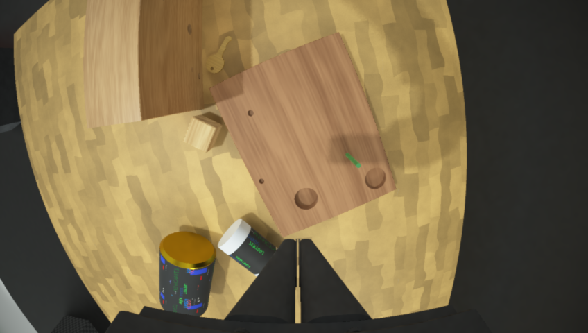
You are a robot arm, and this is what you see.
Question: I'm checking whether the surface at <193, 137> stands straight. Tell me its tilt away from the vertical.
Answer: 90 degrees.

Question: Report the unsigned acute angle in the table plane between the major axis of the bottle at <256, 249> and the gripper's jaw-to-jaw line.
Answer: 46 degrees.

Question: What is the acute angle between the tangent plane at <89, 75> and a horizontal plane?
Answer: 0 degrees.

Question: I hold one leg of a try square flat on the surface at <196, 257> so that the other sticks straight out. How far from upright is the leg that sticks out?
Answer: 90 degrees.

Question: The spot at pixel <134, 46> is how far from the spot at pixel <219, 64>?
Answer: 0.139 m.

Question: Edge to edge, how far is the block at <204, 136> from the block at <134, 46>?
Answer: 0.006 m.

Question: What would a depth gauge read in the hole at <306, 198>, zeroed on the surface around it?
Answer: 0.012 m.

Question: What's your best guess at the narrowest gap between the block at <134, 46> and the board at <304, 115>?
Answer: 0.013 m.

